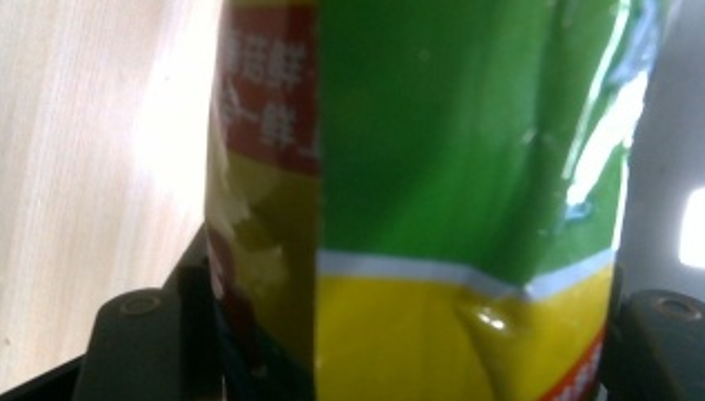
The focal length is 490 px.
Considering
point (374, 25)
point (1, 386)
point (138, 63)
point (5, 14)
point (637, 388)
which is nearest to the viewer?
point (374, 25)

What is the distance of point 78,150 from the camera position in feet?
0.663

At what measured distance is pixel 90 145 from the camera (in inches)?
8.18

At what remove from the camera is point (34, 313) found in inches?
7.74

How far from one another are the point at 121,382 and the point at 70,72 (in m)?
0.174

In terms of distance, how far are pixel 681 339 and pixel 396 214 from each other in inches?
1.79

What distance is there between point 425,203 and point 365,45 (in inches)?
0.70

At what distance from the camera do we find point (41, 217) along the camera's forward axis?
19.1 cm

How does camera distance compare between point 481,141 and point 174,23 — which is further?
point 174,23

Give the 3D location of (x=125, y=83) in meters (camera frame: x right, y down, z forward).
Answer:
(-0.107, -0.055, 0.221)

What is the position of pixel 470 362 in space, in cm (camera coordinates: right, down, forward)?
(1.4, 1.9, 5.9)

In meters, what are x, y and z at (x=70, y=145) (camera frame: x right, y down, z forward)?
(-0.119, -0.023, 0.197)

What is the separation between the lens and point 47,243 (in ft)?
0.645

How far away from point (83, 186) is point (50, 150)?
0.083 ft

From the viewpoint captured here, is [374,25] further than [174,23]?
No

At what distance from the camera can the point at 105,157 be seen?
0.716 ft

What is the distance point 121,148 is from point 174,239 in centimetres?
7.6

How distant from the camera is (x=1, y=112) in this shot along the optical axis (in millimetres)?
165

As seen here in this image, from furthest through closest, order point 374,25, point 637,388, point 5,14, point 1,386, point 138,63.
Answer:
point 138,63 > point 1,386 > point 5,14 > point 637,388 > point 374,25

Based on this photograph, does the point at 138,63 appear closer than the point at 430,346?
No

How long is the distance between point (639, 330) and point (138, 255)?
24.4cm

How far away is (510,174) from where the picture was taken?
0.053 m

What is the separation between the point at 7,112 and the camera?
16.7 cm
